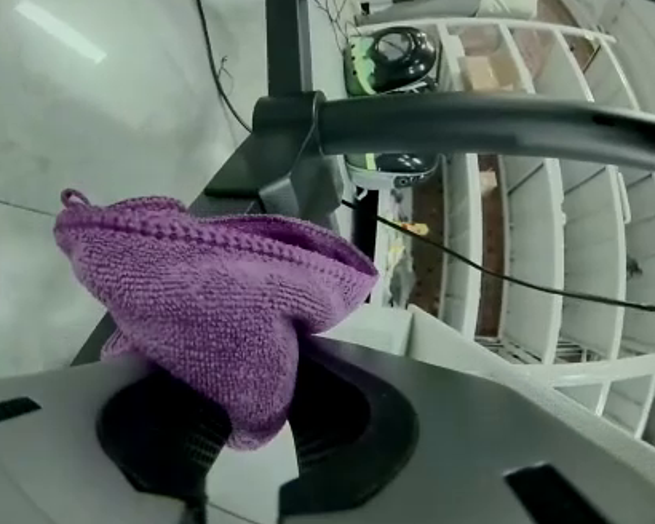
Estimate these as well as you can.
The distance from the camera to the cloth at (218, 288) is 6.3 cm.
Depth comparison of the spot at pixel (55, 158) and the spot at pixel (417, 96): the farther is the spot at pixel (417, 96).
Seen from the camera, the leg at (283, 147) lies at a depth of 15.3 cm.
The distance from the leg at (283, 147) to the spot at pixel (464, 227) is 129.0 cm.
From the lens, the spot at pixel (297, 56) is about 16.8 cm away.
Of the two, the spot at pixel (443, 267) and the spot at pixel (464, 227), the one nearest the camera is the spot at pixel (464, 227).
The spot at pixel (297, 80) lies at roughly 17.5 cm from the camera.
